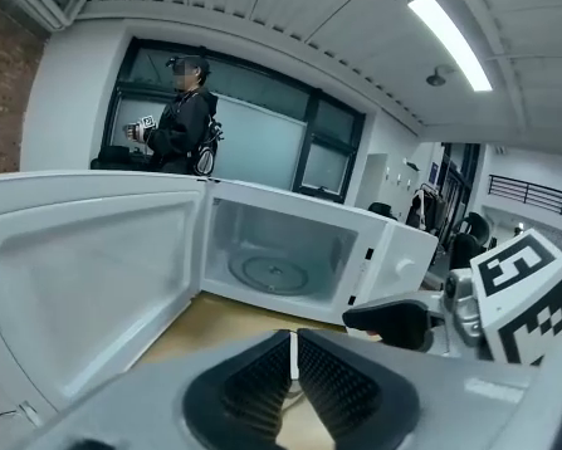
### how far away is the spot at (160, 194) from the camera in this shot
~0.7 ft.

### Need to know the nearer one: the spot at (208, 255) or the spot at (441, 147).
The spot at (208, 255).

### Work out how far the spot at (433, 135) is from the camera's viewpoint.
~9.2 ft.

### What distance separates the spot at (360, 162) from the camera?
~9.5 ft.

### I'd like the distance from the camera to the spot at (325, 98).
~8.8 ft.

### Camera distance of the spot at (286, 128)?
~8.7 ft.

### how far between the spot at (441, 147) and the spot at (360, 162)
~8.6 ft.

